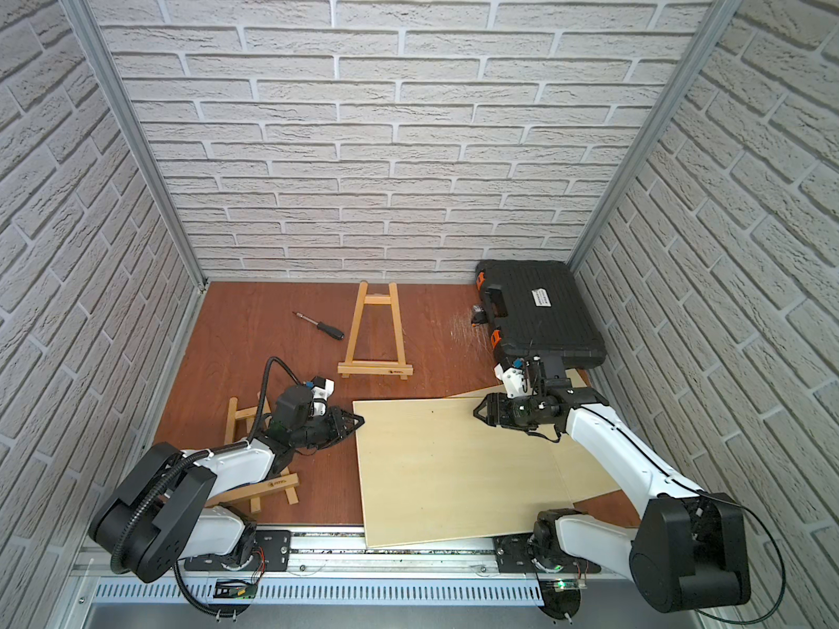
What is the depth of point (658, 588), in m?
0.42
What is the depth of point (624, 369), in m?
0.98
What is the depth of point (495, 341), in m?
1.03
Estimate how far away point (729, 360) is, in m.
0.70
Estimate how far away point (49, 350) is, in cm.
66.2
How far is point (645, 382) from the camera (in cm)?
90.7
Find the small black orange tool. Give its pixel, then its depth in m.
(479, 317), 1.131 m
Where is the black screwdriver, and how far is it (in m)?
(334, 332), 1.090 m
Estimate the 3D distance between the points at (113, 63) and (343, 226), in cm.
62.0
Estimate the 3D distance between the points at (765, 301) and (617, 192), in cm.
45.8
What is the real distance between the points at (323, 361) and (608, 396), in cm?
78.4
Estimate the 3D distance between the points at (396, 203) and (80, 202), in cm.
72.3
